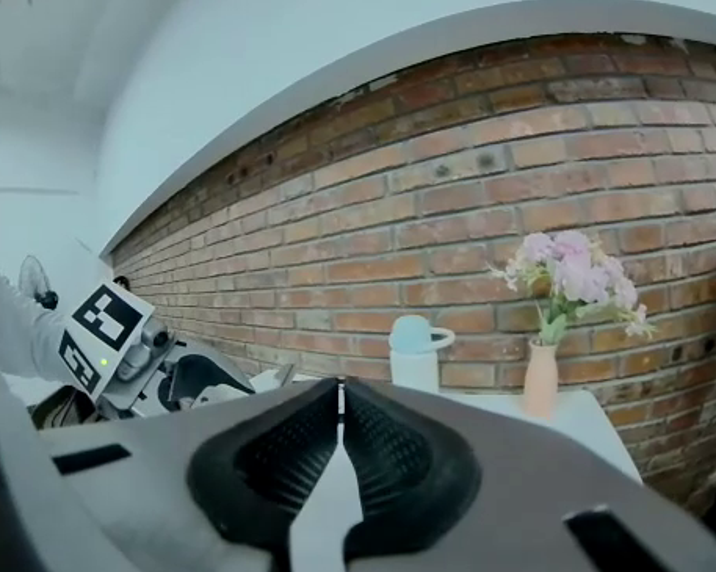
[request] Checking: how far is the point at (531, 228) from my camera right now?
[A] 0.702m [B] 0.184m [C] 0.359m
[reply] C
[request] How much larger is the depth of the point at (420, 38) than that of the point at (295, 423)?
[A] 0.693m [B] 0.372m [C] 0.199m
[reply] C
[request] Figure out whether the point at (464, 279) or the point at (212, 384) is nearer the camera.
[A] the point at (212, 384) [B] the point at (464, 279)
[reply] A
